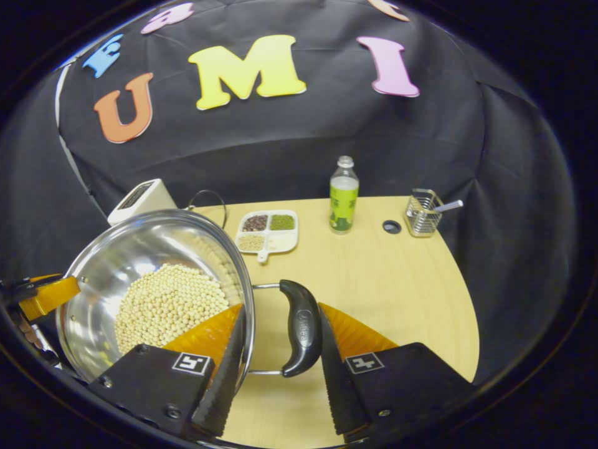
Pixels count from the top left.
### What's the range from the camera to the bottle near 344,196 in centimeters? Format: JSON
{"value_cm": 42.6}

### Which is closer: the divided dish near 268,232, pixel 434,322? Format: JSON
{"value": "pixel 434,322"}

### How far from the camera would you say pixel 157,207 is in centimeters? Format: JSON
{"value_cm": 49.6}

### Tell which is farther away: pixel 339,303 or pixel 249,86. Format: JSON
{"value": "pixel 249,86"}

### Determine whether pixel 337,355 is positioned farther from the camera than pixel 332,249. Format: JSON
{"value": false}

